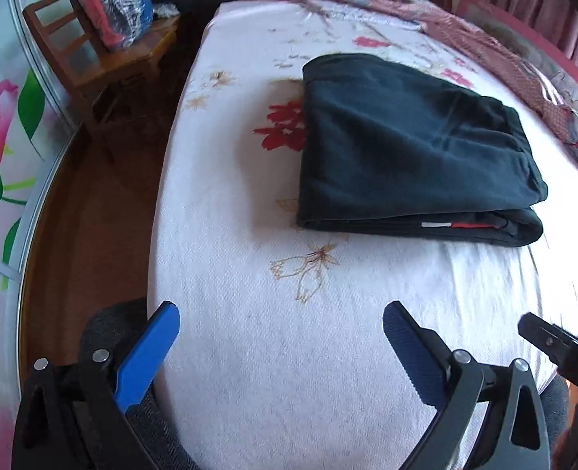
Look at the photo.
[request] What's the camera's distance to pixel 261,26, in m? Roughly is fine.
[reply] 0.53 m
[request] Find the real distance, not the image one, between pixel 261,26 and pixel 256,166. [m] Roughly is fine.
[reply] 0.61 m
[request] Where along the depth axis is pixel 200,161, counting from the camera, in m? Roughly is fine.
[reply] 0.25 m
[request] I need the depth offset of pixel 264,65 relative to pixel 212,231, please. [m] Roughly is fine.
[reply] 0.16 m
[request] Pixel 256,166: less than 0.5 m from camera? Reply YES or NO.
[reply] YES
[request] what is distance of pixel 237,213 to the camera
[m] Roughly is fine.
[reply] 0.22 m
[request] Depth of pixel 485,319 from the viewer, in m? Roughly is fine.
[reply] 0.17 m
